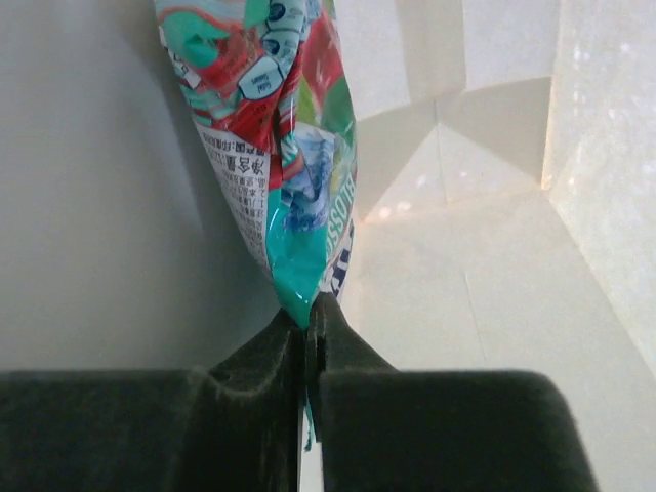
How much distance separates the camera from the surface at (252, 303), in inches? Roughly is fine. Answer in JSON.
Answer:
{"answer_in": 6}
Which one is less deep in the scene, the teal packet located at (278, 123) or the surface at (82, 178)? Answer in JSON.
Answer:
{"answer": "surface at (82, 178)"}
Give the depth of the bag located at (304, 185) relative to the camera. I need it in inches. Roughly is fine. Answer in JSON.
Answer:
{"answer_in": 4}
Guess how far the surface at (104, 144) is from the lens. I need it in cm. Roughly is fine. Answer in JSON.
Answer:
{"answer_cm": 9}
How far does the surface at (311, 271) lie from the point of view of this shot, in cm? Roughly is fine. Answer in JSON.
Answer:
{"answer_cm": 11}
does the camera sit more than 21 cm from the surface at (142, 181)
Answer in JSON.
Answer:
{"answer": false}
